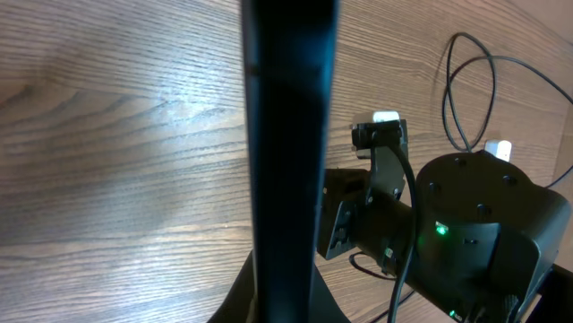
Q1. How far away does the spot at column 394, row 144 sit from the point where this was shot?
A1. Measured from the camera, the spot at column 394, row 144 is 23.1 cm away.

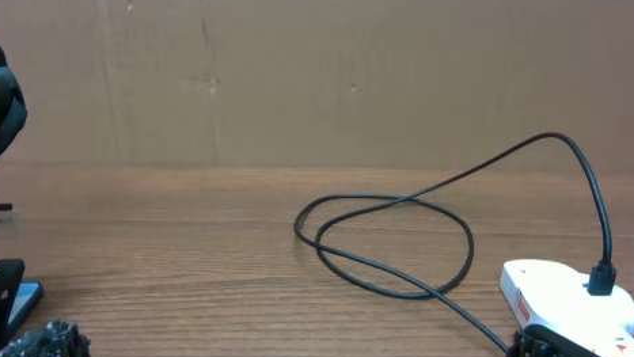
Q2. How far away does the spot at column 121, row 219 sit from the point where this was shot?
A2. Measured from the camera, the spot at column 121, row 219 is 50.2 cm away.

